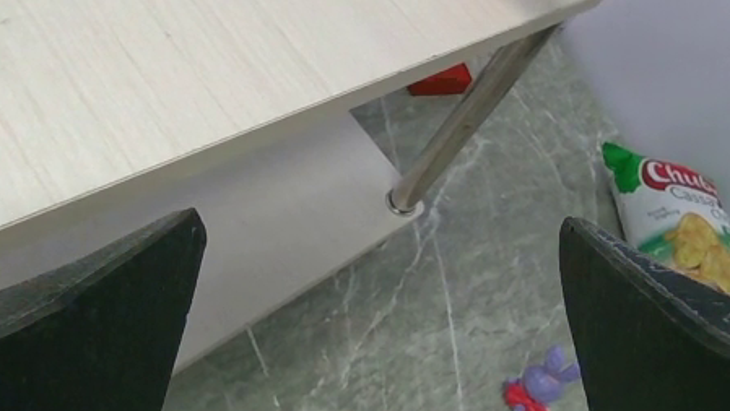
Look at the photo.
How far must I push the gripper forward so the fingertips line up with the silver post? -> approx. 250 mm
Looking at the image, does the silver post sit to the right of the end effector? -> yes
